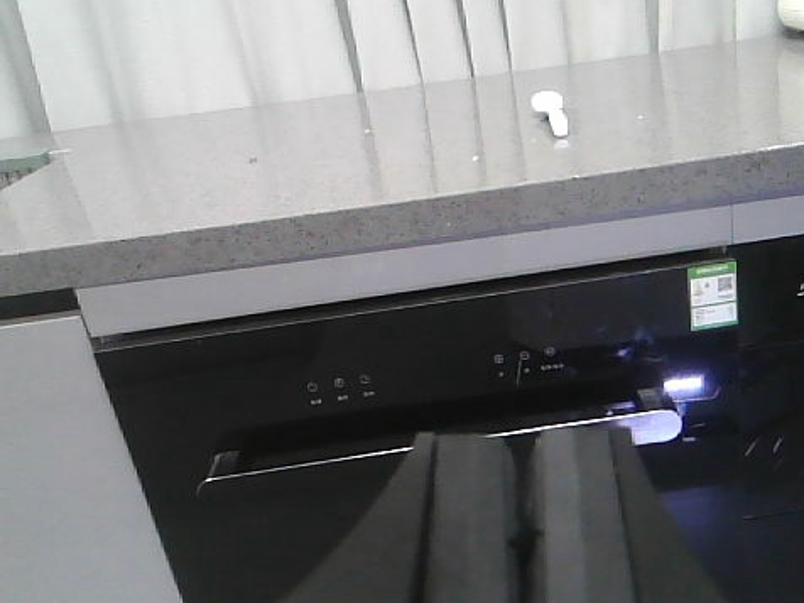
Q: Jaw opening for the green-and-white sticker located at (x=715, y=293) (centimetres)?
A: I'd say 4.5 centimetres.
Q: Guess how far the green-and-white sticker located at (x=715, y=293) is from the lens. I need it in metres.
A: Close to 0.780 metres.
